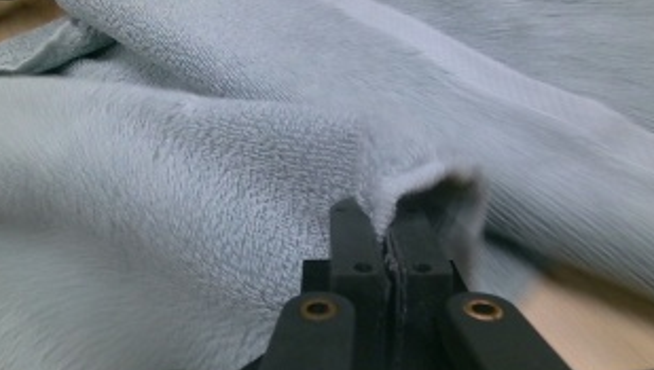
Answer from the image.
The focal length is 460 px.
The distance between the lens and the towel located at (149, 163) is 141mm.
The camera depth at the spot at (530, 132) is 158mm.
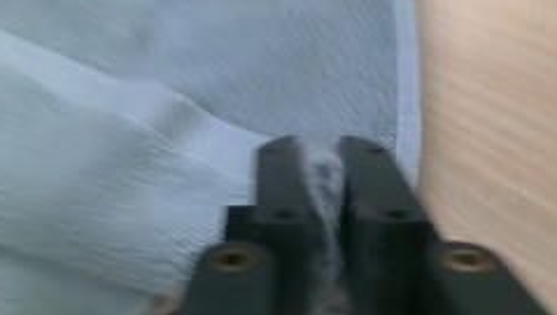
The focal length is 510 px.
The distance between the lens and the towel located at (15, 103) is 195mm.
The camera depth at the spot at (64, 103) is 187mm.
